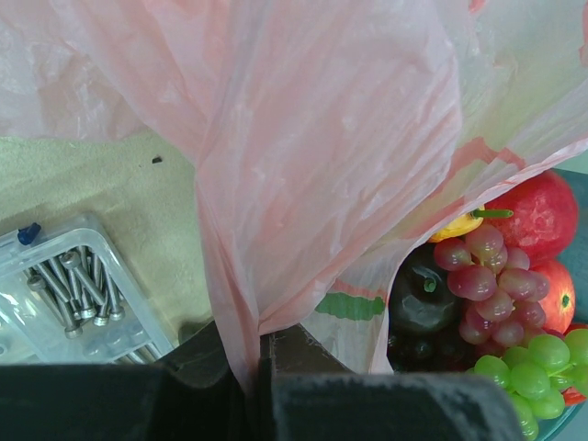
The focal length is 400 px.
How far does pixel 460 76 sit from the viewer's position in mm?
165

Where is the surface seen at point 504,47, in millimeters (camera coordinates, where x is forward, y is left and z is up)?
(174, -92, 76)

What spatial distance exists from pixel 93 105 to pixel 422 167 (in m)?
0.140

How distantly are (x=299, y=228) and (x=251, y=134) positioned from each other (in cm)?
3.8

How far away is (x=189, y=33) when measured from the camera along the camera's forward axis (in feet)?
0.488

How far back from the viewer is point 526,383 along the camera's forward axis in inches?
8.16

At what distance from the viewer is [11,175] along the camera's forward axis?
0.577ft

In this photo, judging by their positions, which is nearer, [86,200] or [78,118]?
[78,118]

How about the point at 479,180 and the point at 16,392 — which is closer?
the point at 16,392

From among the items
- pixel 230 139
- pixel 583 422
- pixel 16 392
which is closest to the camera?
pixel 16 392

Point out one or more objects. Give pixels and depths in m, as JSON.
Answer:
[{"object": "plastic bag", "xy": [321, 120], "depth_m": 0.145}]

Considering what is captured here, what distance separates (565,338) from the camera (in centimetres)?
21.3

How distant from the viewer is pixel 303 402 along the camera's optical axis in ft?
0.104

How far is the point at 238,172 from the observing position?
0.438 feet

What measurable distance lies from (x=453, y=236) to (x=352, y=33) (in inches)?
4.63

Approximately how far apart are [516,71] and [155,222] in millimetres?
189

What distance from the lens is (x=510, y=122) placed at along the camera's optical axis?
0.173 metres

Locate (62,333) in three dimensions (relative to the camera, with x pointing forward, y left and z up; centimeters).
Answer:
(20.8, 12.5, -6.1)
